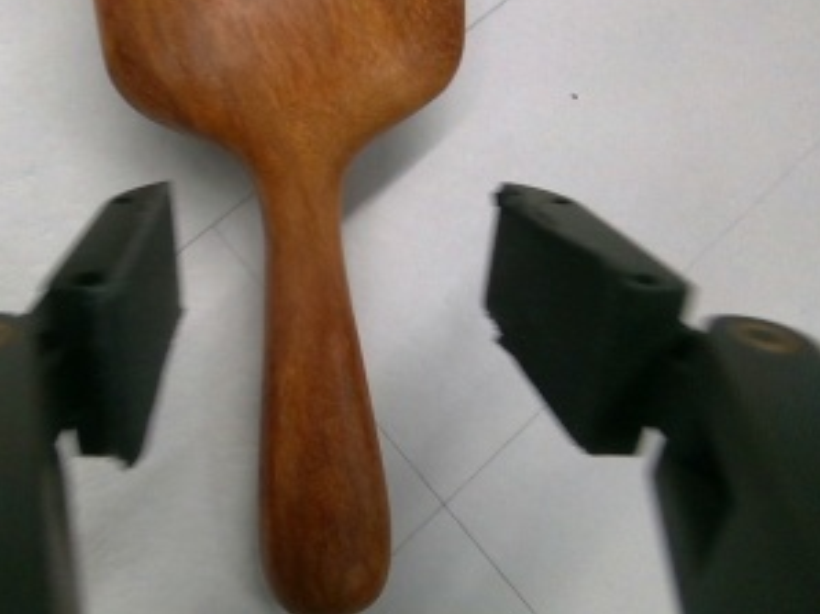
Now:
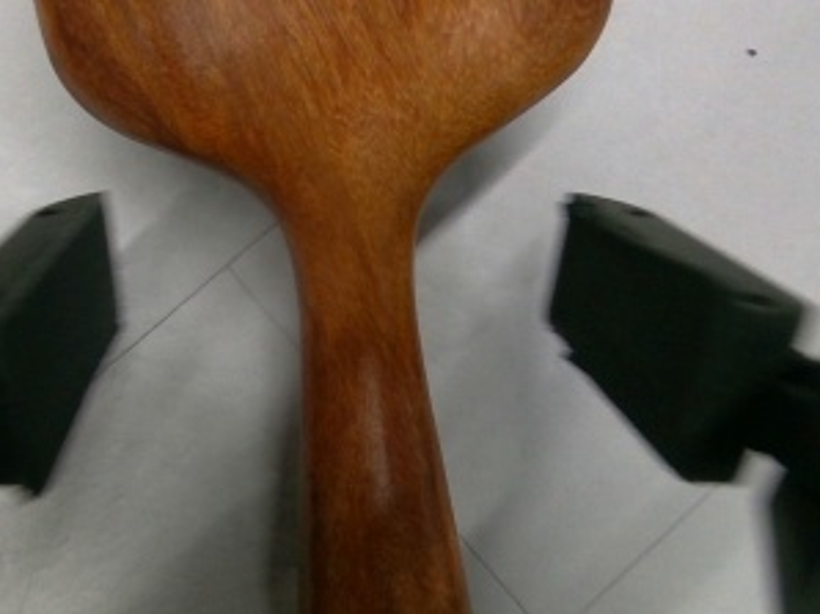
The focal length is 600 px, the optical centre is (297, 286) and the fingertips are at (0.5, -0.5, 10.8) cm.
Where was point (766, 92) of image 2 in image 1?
[585, 122]
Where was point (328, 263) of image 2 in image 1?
[284, 203]
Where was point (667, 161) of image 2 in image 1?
[519, 166]
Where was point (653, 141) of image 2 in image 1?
[509, 152]
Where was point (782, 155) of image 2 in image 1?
[598, 165]
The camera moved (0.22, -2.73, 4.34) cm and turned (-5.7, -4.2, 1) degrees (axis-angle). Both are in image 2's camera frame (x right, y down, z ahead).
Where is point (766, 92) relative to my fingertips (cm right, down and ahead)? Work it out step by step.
In image 1: (585, 122)
Lens distortion: small
Corrected for the turn = (585, 122) rotated by (5.7, 4.2, -1) degrees = (649, 42)
Disparity in x = 649 − 766 = -117 px
Pixels from centre = 649 − 297 = 352 px
Depth = (focal length × move right − pixels from centre × move ahead) ÷ disparity = (600 × 0.22 − 352 × 4.34) ÷ (-117) = (132 − 1527.68) ÷ (-117) = -1395.68 ÷ (-117) = 11.9 cm
Right of the camera = (x − centre x) × depth ÷ focal length = (766 − 297) × 11.9 ÷ 600 = 9.3 cm
Down from the camera = (y − centre y) × depth ÷ focal length = (92 − 286) × 11.9 ÷ 600 = -3.8 cm
Offset = (right, down, depth) − fingertips = (9.3, -3.8, 11.9) − (0.5, -0.5, 10.8) = (8.8, -3.3, 1.1) cm
Is that point where the fingertips would close? no
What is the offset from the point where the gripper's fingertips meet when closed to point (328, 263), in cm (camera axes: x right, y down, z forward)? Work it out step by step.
In image 1: (284, 203)
Lens distortion: small
Corrected for the turn = (284, 203) rotated by (5.7, 4.2, -1) degrees = (326, 141)
Disparity in y = 141 − 263 = -122 px
Pixels from centre = 141 − 286 = -145 px
Depth = (focal length × move down − pixels from centre × move ahead) ÷ disparity = (600 × (-2.73) − (-145) × 4.34) ÷ (-122) = (-1638 − (-629.3)) ÷ (-122) = -1008.7 ÷ (-122) = 8.3 cm
Right of the camera = (x − centre x) × depth ÷ focal length = (328 − 297) × 8.3 ÷ 600 = 0.4 cm
Down from the camera = (y − centre y) × depth ÷ focal length = (263 − 286) × 8.3 ÷ 600 = -0.3 cm
Offset = (right, down, depth) − fingertips = (0.4, -0.3, 8.3) − (0.5, -0.5, 10.8) = (-0.1, 0.2, -2.5) cm
Is that point where the fingertips would close? yes
